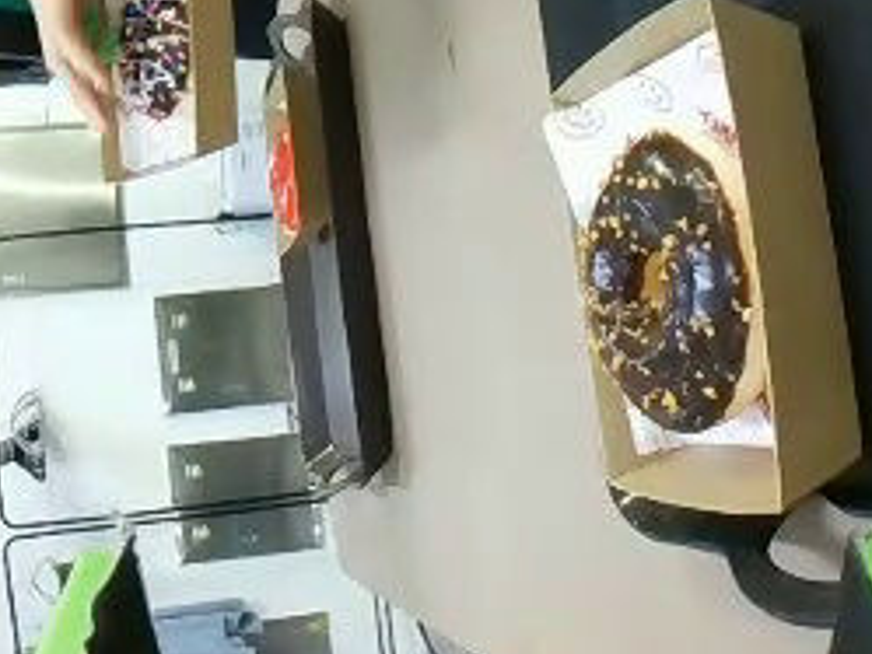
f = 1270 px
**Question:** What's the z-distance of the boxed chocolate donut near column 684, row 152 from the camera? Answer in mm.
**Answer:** 359 mm

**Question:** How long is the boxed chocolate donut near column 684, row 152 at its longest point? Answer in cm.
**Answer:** 14.6 cm

